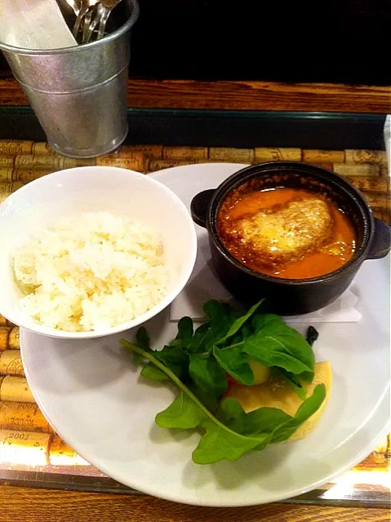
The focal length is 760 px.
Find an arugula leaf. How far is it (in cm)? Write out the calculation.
Pixel: (231, 414)
Opposite edges: (120, 341), (290, 434)
Size in the image = √((290 − 120)² + (434 − 341)²) = 194 px
Physical size ≈ 11.6 cm
Depth = focal length × physical size / size in the image = 760 × 11.6 / 194 = 45.4 cm
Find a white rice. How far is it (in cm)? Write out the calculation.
Pixel: (91, 272)
Opposite edges: (19, 284), (162, 261)
Size in the image = √((162 − 19)² + (284 − 261)²) = 145 px
Physical size ≈ 9.9 cm
Depth = focal length × physical size / size in the image = 760 × 9.9 / 145 = 51.9 cm
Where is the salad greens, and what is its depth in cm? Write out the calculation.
Pixel: (226, 365)
Opposite edges: (141, 372), (324, 387)
Size in the image = √((324 − 141)² + (387 − 372)²) = 184 px
Physical size ≈ 11.5 cm
Depth = focal length × physical size / size in the image = 760 × 11.5 / 184 = 47.5 cm
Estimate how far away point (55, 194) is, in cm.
56.0
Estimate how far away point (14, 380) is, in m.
0.544
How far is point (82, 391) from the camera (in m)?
0.506
